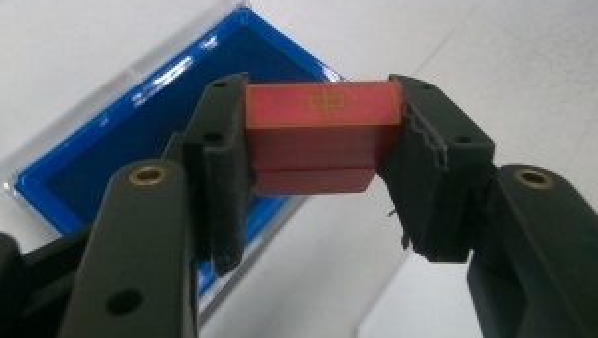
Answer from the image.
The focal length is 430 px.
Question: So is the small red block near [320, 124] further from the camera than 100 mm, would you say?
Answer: no

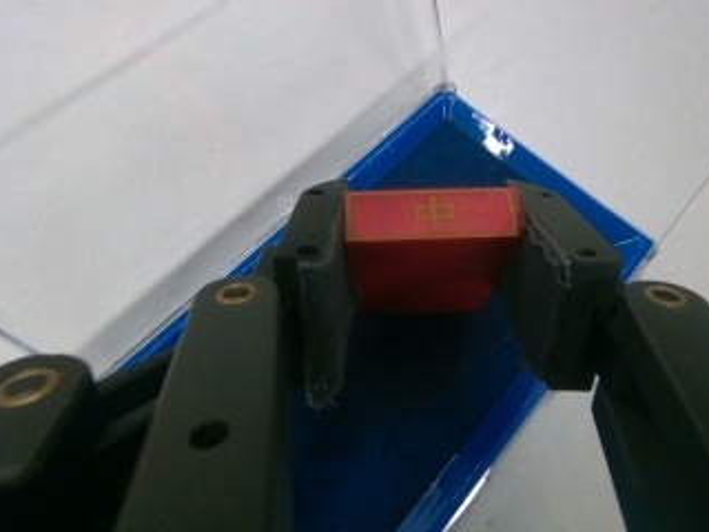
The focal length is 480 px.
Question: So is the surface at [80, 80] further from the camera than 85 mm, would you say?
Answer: yes

